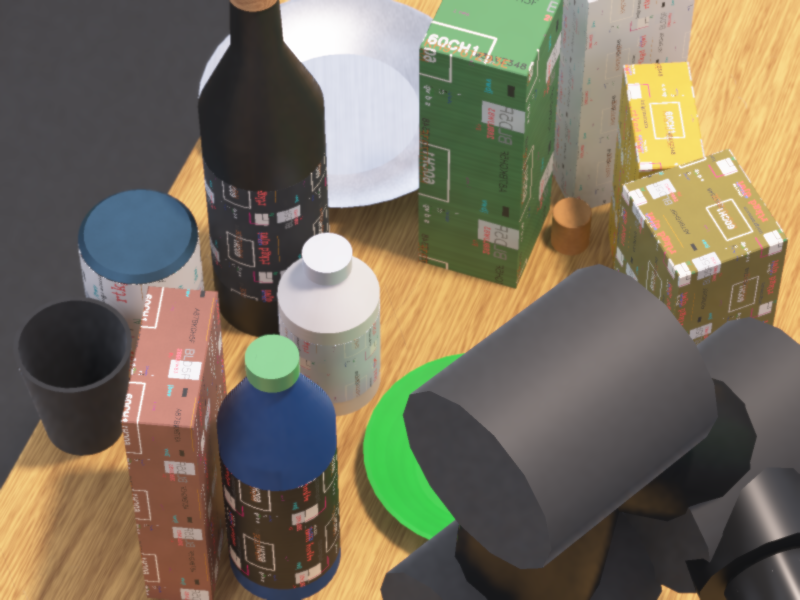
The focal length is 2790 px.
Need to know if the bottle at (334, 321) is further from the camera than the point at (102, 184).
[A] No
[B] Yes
[A] No
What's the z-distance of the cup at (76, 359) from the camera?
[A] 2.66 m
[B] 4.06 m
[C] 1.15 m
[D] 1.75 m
[D] 1.75 m
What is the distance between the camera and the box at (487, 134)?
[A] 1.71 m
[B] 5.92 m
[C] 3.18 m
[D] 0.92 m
[A] 1.71 m
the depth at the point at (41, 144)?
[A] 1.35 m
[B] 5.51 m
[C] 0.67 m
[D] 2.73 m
[D] 2.73 m
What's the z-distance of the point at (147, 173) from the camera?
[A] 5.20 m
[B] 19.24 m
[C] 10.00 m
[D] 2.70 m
[D] 2.70 m
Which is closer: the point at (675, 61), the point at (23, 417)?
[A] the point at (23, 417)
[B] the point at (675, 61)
[B] the point at (675, 61)
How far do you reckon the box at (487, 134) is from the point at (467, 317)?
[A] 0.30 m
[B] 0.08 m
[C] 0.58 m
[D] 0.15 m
[D] 0.15 m
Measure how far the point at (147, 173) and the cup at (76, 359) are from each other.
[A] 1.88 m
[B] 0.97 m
[B] 0.97 m
